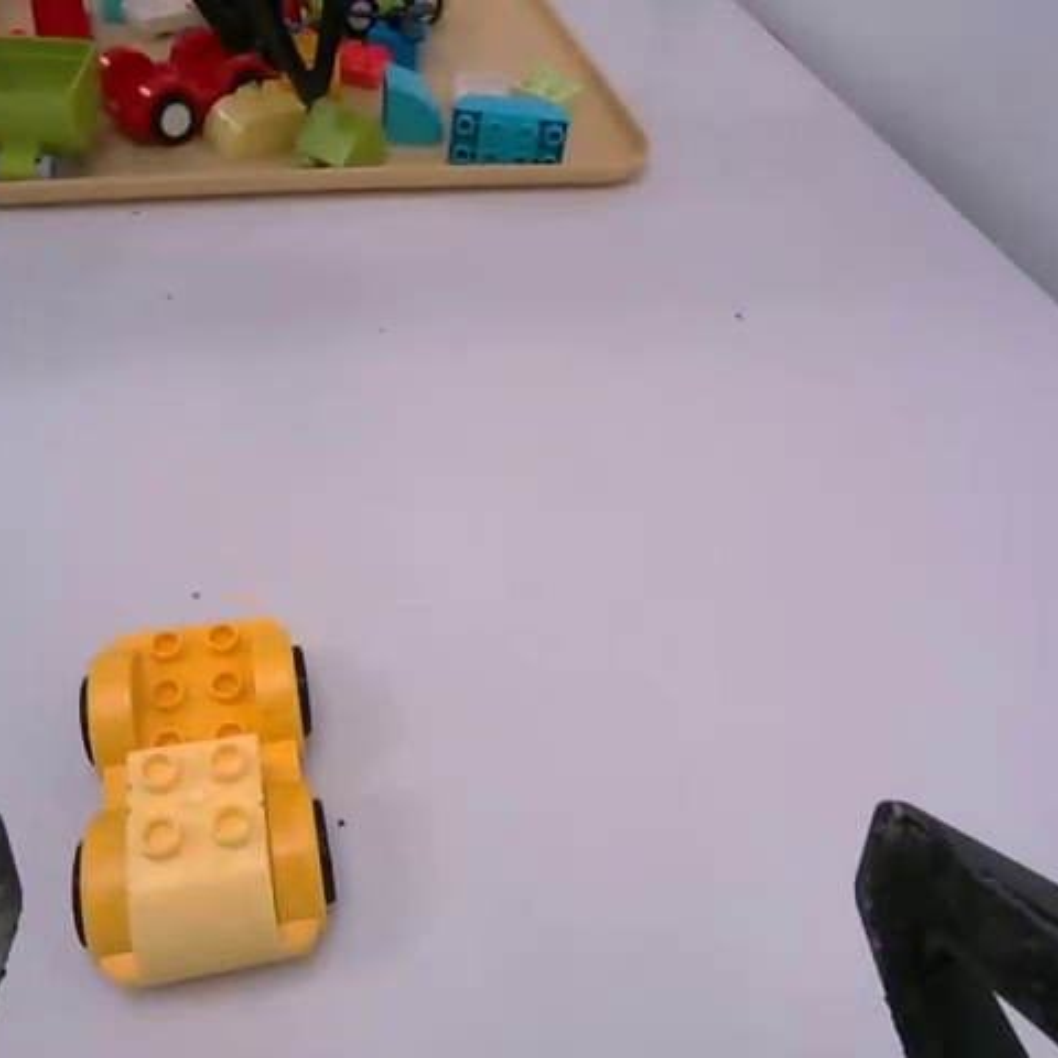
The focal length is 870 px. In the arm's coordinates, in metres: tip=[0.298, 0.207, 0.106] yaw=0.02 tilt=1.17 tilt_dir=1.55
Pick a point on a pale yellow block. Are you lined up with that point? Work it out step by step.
Pale yellow block: pixel (201, 856)
Going straight down, the gripper lands: below the picture
Gap right in the picture: about -0.045 m
Gap up in the picture: about 0.038 m
Picture right, in the arm's axes = (cos(yaw), sin(yaw)) = (cos(0.02), sin(0.02)) = (1.000, 0.020)
Picture up, in the arm's axes = (-sin(yaw), cos(yaw)) = (-0.020, 1.000)
Move = gap right * picture right + gap up * picture up = -0.045 * (1.000, 0.020) + 0.038 * (-0.020, 1.000) = (-0.046, 0.037) m
Goal = tip + move = (0.298, 0.207) + (-0.046, 0.037) = (0.252, 0.244) m
Length of the move = sqrt((-0.046)^2 + 0.037^2) = 0.059 m
Lined up (within 0.02 m)? 0.059 >= 0.02, so no
